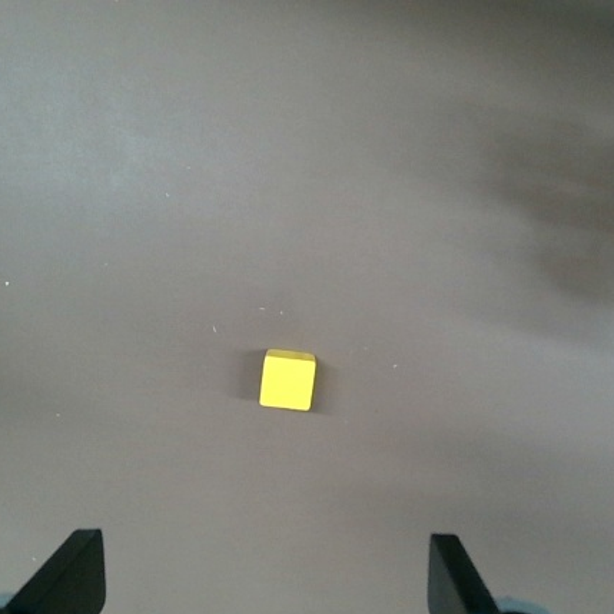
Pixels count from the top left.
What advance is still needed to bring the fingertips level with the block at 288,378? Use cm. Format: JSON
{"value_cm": 36.7}
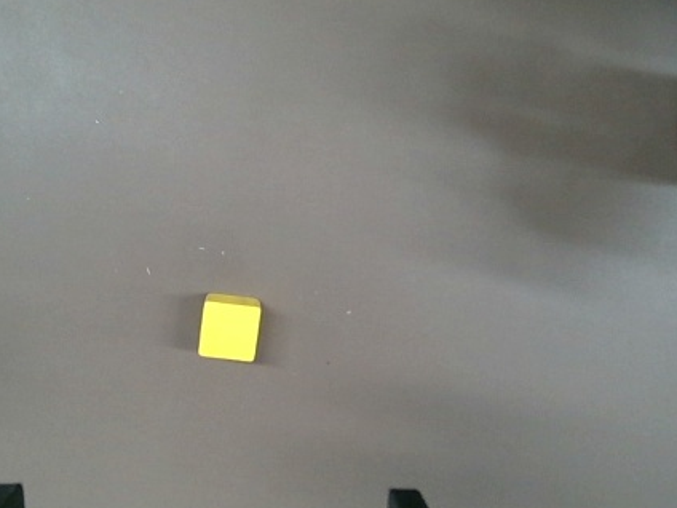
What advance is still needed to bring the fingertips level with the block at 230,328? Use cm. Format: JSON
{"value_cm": 36.9}
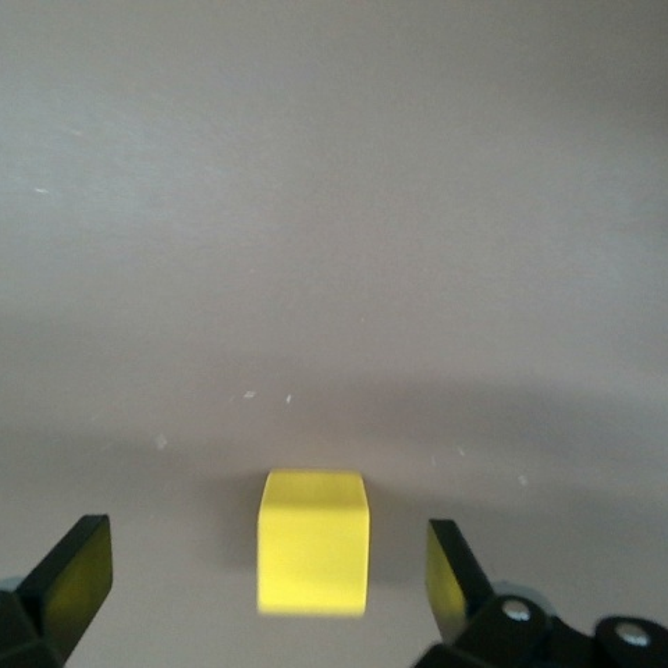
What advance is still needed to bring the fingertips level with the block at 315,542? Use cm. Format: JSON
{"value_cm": 6.8}
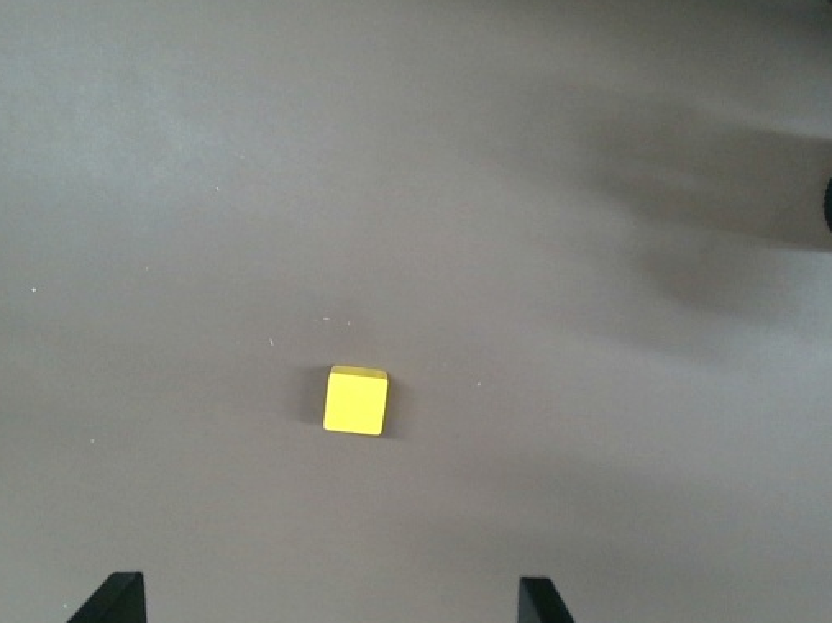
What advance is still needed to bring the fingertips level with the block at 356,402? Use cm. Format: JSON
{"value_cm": 36.7}
